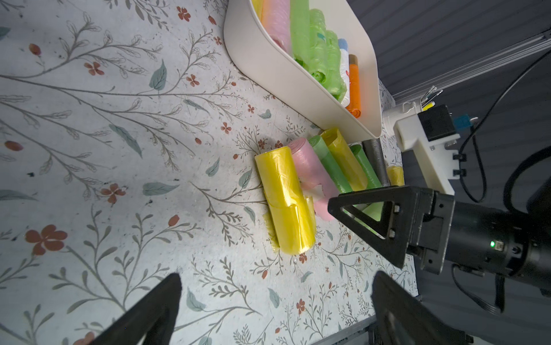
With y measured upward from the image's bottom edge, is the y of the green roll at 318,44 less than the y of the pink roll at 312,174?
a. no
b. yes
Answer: a
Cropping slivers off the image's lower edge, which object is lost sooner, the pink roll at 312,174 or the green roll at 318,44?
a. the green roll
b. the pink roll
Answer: b
